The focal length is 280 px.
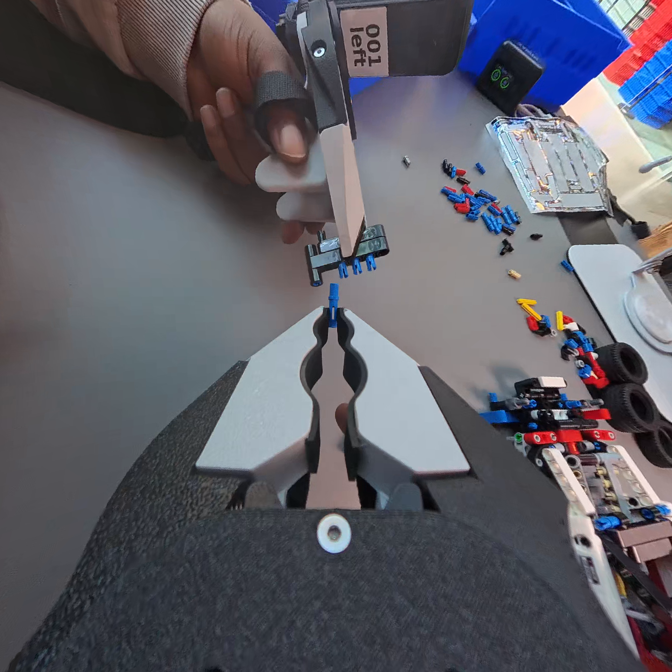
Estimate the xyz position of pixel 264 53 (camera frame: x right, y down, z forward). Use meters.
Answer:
(-0.040, -0.157, 0.156)

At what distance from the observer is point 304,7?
0.17m

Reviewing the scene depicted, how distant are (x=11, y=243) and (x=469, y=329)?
32.5 cm

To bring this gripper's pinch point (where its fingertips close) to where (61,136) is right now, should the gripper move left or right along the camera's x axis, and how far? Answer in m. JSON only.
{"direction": "left", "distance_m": 0.191}

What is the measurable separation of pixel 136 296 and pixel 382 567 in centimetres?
19.3

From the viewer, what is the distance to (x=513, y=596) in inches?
1.68

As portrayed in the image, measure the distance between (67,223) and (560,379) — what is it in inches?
14.48

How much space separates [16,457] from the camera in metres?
0.13

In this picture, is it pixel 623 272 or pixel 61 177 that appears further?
pixel 623 272

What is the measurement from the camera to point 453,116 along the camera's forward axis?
0.39 m

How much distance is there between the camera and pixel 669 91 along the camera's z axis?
10.059 feet

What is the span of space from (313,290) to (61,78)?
0.23m

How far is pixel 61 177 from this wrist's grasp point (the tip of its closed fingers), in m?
0.20

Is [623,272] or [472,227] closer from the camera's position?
[472,227]

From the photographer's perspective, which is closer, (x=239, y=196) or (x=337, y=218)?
(x=337, y=218)

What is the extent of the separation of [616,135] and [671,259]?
2244 mm

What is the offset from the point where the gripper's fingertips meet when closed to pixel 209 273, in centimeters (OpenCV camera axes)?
(-8.7, -2.9, 4.2)

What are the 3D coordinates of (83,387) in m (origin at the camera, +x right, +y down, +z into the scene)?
(-0.133, 0.027, 0.149)

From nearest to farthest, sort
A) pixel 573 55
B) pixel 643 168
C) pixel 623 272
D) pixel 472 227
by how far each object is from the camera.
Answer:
pixel 472 227
pixel 623 272
pixel 573 55
pixel 643 168

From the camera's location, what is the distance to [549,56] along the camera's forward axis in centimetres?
45.7

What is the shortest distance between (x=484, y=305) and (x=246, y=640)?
0.951 feet

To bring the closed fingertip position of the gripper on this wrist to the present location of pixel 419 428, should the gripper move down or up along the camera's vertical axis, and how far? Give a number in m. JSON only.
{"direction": "down", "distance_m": 0.038}

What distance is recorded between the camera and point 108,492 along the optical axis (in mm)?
137

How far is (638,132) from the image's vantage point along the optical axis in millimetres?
3060

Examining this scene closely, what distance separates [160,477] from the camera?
0.203 feet

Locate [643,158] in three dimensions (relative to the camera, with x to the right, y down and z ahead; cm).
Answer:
(302.2, -174.3, 277.1)

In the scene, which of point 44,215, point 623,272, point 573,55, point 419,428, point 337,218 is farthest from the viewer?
point 573,55
